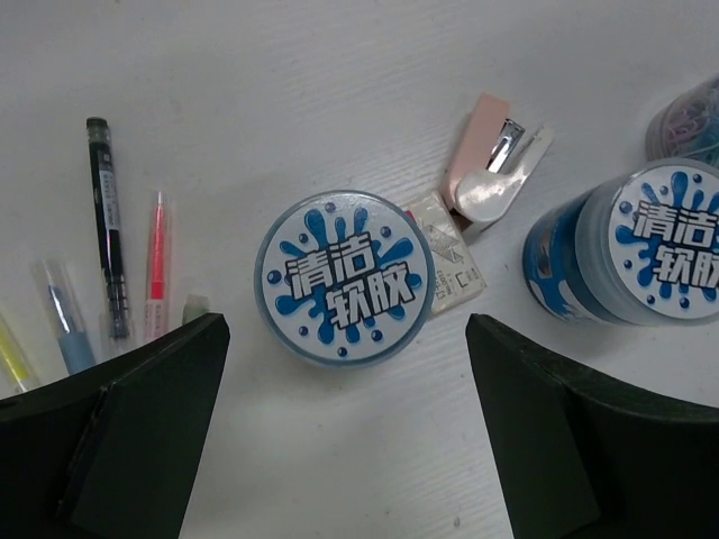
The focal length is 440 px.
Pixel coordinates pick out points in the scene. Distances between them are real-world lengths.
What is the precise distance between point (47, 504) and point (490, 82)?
9.82 inches

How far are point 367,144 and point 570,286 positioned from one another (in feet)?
0.396

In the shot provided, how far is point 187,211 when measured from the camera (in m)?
0.221

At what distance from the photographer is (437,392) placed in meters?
0.220

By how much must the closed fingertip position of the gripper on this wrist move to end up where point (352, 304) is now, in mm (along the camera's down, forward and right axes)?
(-6, 3, 2)

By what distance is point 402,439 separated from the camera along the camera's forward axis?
0.711 ft

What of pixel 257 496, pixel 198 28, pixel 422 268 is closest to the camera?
pixel 422 268

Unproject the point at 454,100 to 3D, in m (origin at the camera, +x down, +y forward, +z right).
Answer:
(-0.094, 0.234, 0.049)

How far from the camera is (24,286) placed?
21.4cm

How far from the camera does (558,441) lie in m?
0.082

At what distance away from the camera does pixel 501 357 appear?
11.4 centimetres

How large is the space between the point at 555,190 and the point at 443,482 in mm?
161

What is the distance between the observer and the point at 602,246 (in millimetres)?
161

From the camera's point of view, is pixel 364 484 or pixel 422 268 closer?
pixel 422 268

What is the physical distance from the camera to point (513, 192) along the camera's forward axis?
20.4 centimetres

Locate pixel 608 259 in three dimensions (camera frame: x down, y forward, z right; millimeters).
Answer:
(-6, 160, 90)

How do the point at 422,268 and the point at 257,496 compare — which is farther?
the point at 257,496

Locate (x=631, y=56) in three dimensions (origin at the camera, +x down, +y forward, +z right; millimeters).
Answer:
(-122, 243, 150)

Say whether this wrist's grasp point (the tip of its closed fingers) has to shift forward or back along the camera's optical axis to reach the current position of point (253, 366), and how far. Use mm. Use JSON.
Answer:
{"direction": "forward", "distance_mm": 67}

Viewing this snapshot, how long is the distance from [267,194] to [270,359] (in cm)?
8.3

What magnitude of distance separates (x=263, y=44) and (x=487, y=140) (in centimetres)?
12.9

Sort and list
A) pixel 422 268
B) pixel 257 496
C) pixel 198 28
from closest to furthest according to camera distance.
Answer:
pixel 422 268
pixel 257 496
pixel 198 28

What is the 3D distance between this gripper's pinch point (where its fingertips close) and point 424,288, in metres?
0.030

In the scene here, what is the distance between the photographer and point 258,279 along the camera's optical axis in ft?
0.500

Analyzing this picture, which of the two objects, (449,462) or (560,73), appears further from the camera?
(560,73)

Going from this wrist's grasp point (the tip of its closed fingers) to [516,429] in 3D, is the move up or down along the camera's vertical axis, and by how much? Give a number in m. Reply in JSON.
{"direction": "down", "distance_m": 0.021}

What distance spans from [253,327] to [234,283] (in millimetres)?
24
